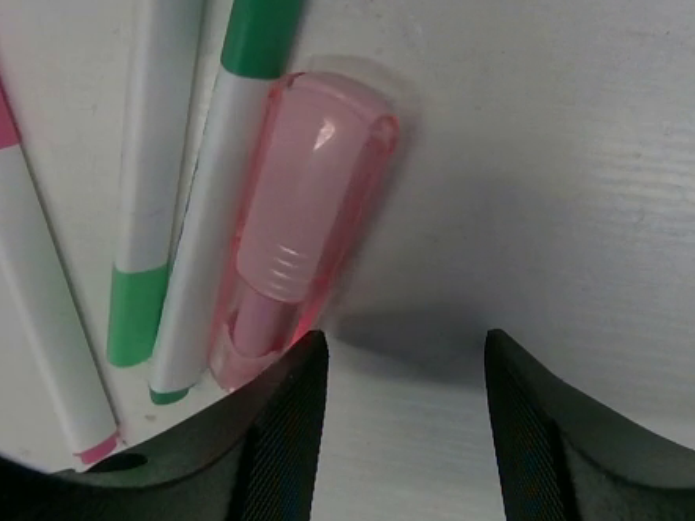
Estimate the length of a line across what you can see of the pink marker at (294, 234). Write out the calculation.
True size ~ 2.6 cm
Endpoints: (239, 220), (347, 249)
Size in pixels = sqrt((347 - 239)**2 + (249 - 220)**2) = 112 px
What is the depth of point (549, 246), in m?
0.139
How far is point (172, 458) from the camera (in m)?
0.073
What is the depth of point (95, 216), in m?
0.151
